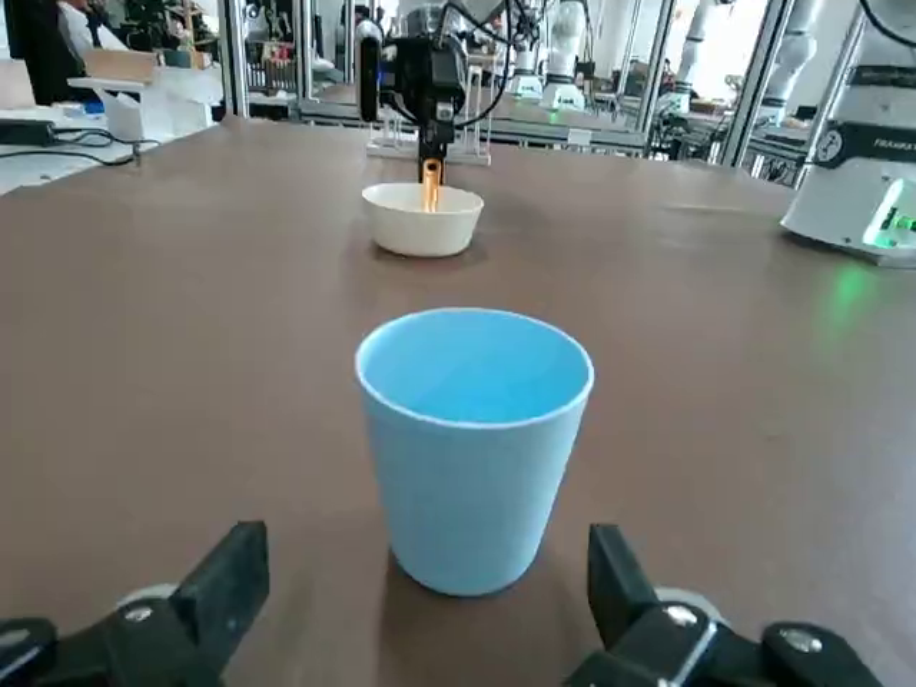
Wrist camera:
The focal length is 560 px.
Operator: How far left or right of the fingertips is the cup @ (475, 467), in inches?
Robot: Taken left-right from the claw, the cup @ (475, 467) is located 0.5 inches to the right.
